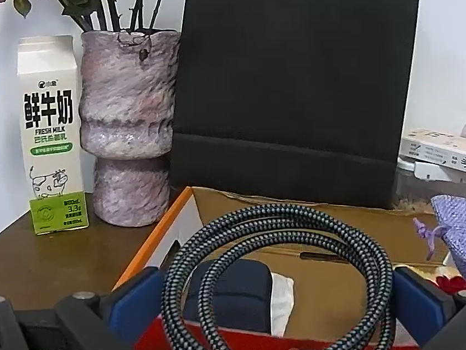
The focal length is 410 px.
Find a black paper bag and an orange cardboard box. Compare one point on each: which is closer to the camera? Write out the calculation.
Black paper bag: at (297, 79), depth: about 42.8 cm
Orange cardboard box: at (164, 241), depth: about 35.5 cm
Comparison: 35.5 < 42.8
Closer to the camera: orange cardboard box
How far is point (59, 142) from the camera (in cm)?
42.6
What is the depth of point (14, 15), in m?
0.524
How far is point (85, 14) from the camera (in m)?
0.408
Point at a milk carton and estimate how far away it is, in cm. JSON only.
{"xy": [53, 135], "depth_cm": 41.9}
